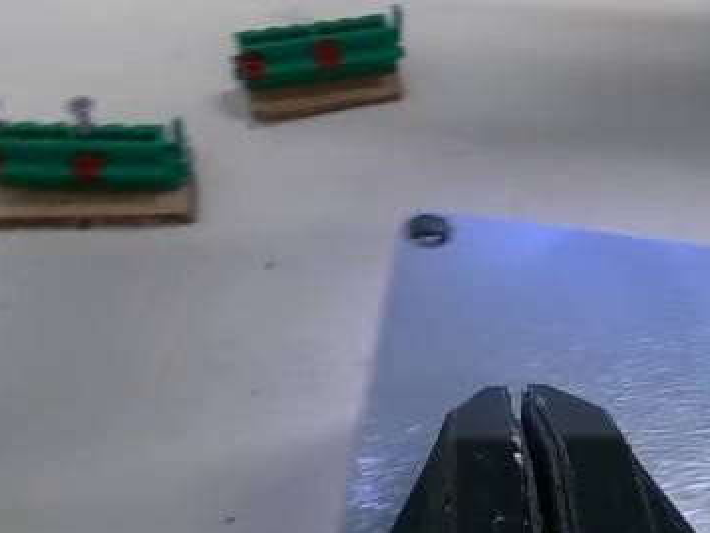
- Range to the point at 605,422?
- 8.6cm
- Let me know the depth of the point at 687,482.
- 10.0cm
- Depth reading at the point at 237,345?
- 18.6cm
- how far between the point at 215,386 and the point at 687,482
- 11.0cm
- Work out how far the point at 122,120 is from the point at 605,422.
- 19.6cm
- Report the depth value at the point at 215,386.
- 17.8cm
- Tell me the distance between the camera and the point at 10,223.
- 21.4cm
